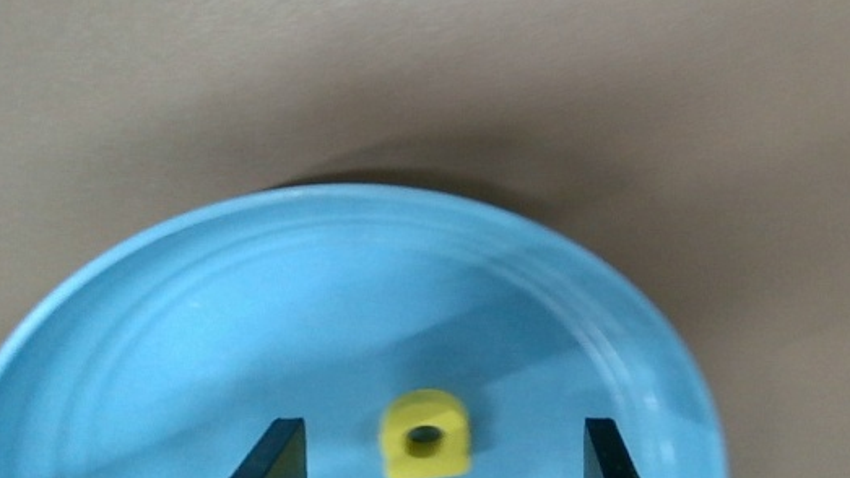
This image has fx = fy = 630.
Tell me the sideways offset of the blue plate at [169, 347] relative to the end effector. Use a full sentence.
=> Compared with the fingertips, the blue plate at [169, 347] sits off to the side by 7.3 cm to the left.
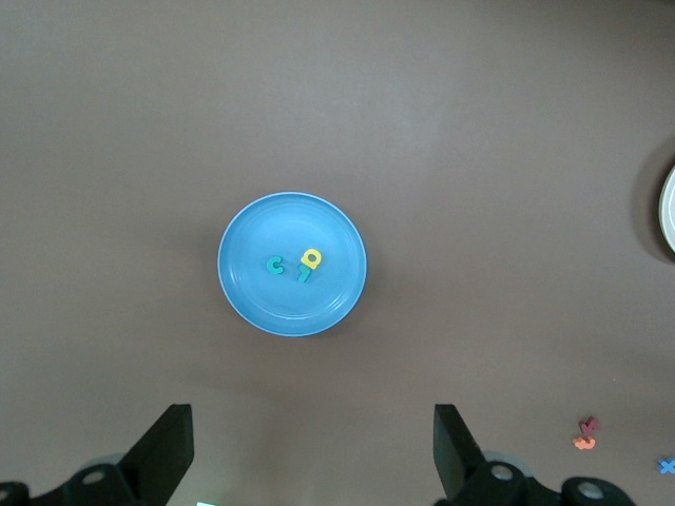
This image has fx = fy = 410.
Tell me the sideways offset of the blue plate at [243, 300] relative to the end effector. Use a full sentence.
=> Compared with the fingertips, the blue plate at [243, 300] sits off to the side by 12.6 cm to the left.
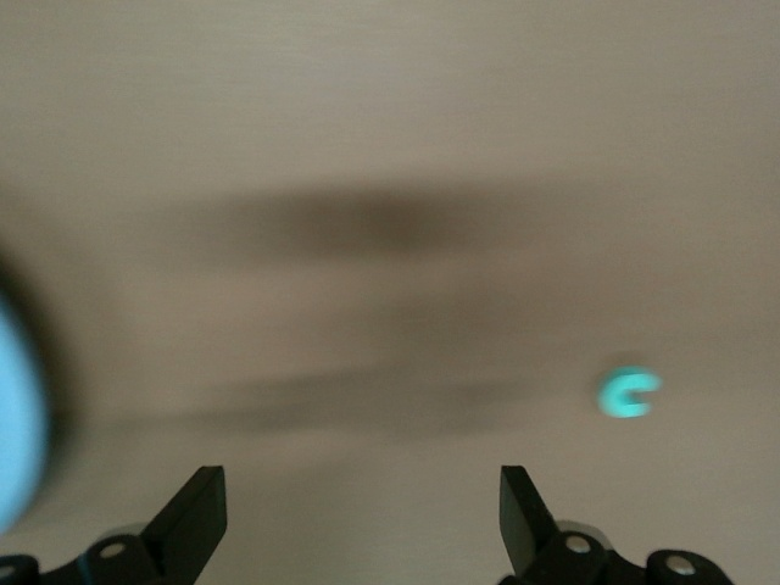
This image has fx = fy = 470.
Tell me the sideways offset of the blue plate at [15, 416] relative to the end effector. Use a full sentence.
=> Compared with the fingertips, the blue plate at [15, 416] sits off to the side by 14.7 cm to the left.
